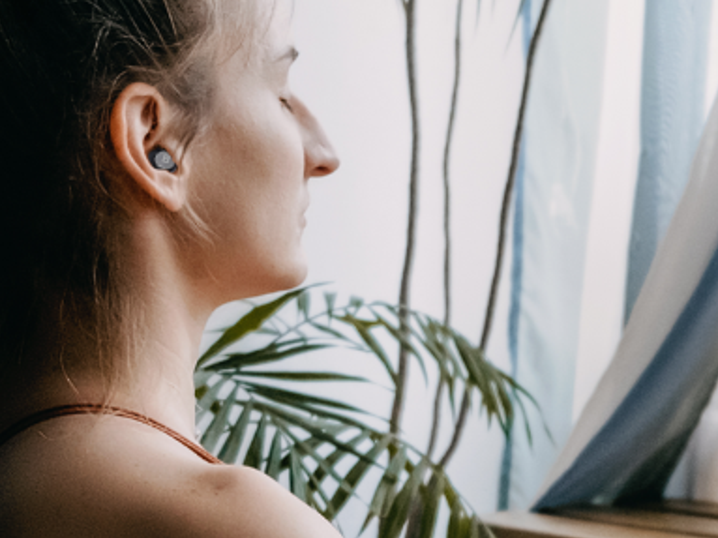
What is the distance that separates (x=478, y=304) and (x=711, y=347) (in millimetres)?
670

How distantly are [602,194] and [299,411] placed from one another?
886 mm

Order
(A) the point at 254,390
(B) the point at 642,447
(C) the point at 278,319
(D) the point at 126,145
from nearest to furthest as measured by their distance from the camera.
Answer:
(D) the point at 126,145 → (A) the point at 254,390 → (B) the point at 642,447 → (C) the point at 278,319

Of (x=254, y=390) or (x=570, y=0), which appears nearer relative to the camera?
(x=254, y=390)

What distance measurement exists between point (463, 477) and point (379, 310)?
1.12 feet

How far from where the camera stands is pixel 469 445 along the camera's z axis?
2464 millimetres

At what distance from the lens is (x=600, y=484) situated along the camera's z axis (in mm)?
1984

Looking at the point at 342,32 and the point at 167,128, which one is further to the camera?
the point at 342,32

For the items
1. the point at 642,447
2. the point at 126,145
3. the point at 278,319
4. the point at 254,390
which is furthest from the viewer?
the point at 278,319

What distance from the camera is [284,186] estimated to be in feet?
2.45

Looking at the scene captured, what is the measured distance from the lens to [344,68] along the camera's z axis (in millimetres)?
2389

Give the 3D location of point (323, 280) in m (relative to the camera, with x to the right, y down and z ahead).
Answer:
(-0.05, 0.02, 2.31)

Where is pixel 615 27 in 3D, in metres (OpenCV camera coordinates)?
(0.44, -0.41, 2.38)

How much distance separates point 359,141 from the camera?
2.40m

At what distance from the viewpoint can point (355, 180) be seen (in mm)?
2394

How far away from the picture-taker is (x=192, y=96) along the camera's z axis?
720 millimetres

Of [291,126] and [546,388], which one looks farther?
[546,388]

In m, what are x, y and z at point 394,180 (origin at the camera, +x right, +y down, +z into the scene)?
(0.06, -0.15, 2.43)

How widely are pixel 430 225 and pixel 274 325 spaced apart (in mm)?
336

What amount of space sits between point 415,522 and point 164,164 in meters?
1.36

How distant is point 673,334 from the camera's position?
189 centimetres

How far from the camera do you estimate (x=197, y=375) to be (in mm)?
1613

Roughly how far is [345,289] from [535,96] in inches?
17.6
